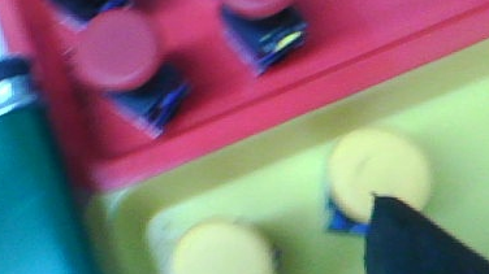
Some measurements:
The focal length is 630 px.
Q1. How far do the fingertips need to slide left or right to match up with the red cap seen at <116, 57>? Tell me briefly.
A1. Just about 2.3 cm to the left.

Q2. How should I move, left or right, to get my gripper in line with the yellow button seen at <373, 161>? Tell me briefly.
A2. Easy: right.

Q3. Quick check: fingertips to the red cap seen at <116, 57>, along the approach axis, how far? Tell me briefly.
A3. Around 15.4 cm forward.

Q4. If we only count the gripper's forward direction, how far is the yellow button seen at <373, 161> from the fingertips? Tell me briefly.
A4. 11.4 cm more.

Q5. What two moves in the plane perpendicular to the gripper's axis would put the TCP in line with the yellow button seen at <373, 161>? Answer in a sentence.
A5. The gripper should go 7.6 cm to the right and 4.2 cm down.

